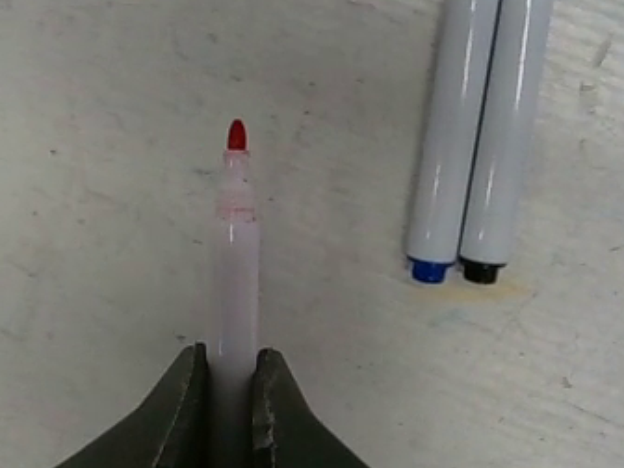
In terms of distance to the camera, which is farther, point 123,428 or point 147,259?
point 147,259

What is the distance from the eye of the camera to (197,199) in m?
0.16

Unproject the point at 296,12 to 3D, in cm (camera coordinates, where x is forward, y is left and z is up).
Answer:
(15.0, 0.3, 4.4)

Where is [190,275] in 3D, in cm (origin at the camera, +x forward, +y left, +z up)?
(16.4, 2.8, -1.0)

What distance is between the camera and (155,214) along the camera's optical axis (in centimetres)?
16.2

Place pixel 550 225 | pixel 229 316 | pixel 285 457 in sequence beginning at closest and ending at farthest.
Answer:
pixel 285 457 < pixel 229 316 < pixel 550 225

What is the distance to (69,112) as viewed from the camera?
15.8 centimetres

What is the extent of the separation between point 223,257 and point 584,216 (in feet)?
0.25

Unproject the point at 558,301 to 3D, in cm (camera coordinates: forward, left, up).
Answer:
(15.8, -5.2, -1.5)

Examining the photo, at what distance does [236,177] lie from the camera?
147 millimetres

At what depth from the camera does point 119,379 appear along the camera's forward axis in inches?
6.76

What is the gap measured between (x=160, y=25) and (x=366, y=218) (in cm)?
5.9

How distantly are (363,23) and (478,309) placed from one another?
0.212ft

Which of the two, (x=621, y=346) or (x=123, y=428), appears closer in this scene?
(x=123, y=428)

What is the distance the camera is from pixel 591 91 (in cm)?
14.8

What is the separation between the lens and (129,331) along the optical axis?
169mm

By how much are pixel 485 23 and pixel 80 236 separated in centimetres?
9.7

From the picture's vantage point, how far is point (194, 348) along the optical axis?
5.65 inches

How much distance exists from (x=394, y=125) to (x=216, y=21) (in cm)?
4.2

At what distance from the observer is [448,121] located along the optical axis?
0.14m

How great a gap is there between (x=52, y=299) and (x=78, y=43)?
0.06 meters

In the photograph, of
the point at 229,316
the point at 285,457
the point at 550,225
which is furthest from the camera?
the point at 550,225
